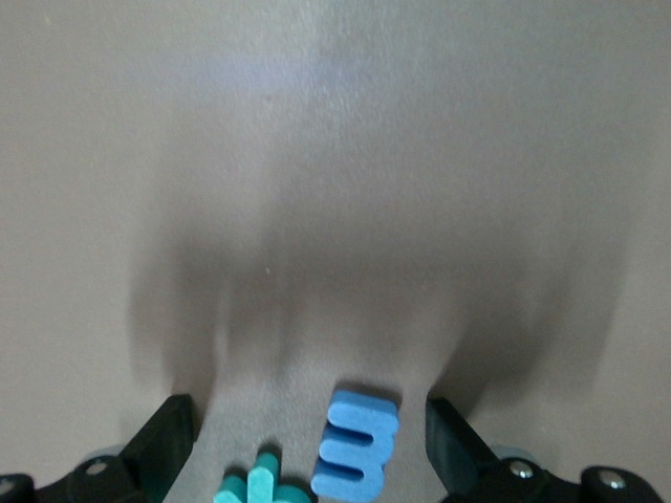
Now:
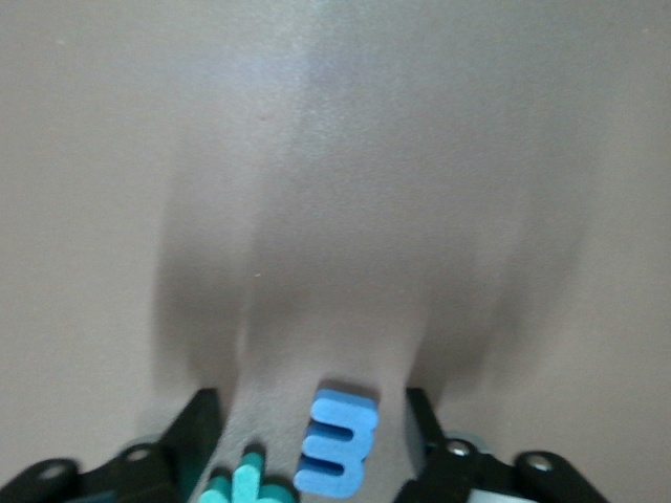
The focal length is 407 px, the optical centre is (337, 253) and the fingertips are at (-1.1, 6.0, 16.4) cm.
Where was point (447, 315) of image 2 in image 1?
[477, 313]
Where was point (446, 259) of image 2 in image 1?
[475, 251]
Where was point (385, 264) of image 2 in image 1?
[407, 257]
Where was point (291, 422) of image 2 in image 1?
[307, 424]
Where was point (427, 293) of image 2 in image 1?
[455, 289]
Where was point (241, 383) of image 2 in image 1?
[253, 383]
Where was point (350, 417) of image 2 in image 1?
[369, 422]
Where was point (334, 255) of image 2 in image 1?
[350, 247]
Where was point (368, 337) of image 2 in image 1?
[388, 337]
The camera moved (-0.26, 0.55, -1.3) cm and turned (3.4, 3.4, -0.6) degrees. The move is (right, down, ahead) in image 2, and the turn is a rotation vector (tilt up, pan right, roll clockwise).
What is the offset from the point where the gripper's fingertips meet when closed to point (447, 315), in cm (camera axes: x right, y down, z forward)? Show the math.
Match in image 1: (477, 313)
Lens distortion: small
With the camera's turn undone = (477, 313) rotated by (-3.4, -3.4, 0.6) degrees = (451, 338)
Parallax in y = 338 - 315 = 23 px
Pixels from centre = 338 - 253 = 85 px
Depth = (focal length × move down - pixels from centre × move ahead) / parallax = (407 × 0.55 - 85 × (-1.3)) / 23 = (223.85 - (-110.5)) / 23 = 334.35 / 23 = 14.5 cm
Right of the camera = (x - centre x) × depth / focal length = (447 - 337) × 14.5 / 407 = 3.9 cm
Down from the camera = (y - centre y) × depth / focal length = (315 - 253) × 14.5 / 407 = 2.2 cm
From the fingertips = (right, down, depth) - fingertips = (3.9, 2.2, 14.5) - (-1.1, 6.0, 16.4) = (5.0, -3.8, -1.9) cm
Between the fingers? no
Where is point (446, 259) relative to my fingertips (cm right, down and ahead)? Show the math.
Match in image 1: (475, 251)
Lens distortion: small
With the camera's turn undone = (475, 251) rotated by (-3.4, -3.4, 0.6) degrees = (449, 276)
Parallax in y = 276 - 259 = 17 px
Pixels from centre = 276 - 253 = 23 px
Depth = (focal length × move down - pixels from centre × move ahead) / parallax = (407 × 0.55 - 23 × (-1.3)) / 17 = (223.85 - (-29.9)) / 17 = 253.75 / 17 = 14.9 cm
Right of the camera = (x - centre x) × depth / focal length = (446 - 337) × 14.9 / 407 = 4.0 cm
Down from the camera = (y - centre y) × depth / focal length = (259 - 253) × 14.9 / 407 = 0.2 cm
From the fingertips = (right, down, depth) - fingertips = (4.0, 0.2, 14.9) - (-1.1, 6.0, 16.4) = (5.1, -5.8, -1.5) cm
Between the fingers? no
